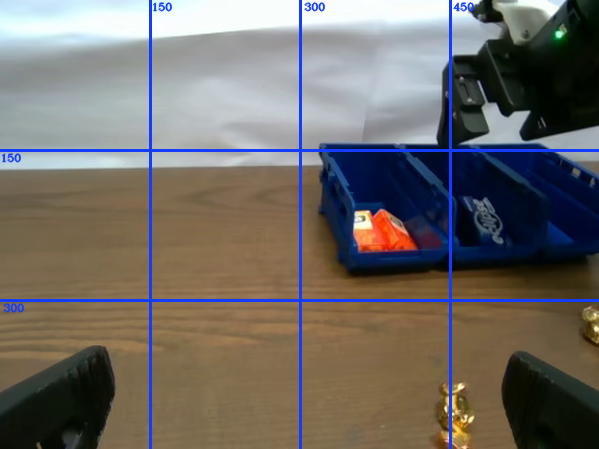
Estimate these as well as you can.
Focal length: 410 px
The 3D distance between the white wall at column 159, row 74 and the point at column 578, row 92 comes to 46.5 cm.
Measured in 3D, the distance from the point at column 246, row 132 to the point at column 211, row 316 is 31.7 cm.
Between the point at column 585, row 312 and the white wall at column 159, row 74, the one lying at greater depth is the white wall at column 159, row 74.
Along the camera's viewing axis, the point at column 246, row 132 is 58.4 cm out.
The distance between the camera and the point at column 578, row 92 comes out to 30.3 cm.
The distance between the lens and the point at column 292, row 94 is 56.3 cm.
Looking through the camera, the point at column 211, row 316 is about 34.7 cm away.
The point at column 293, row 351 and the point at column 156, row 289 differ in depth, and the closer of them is the point at column 293, row 351.
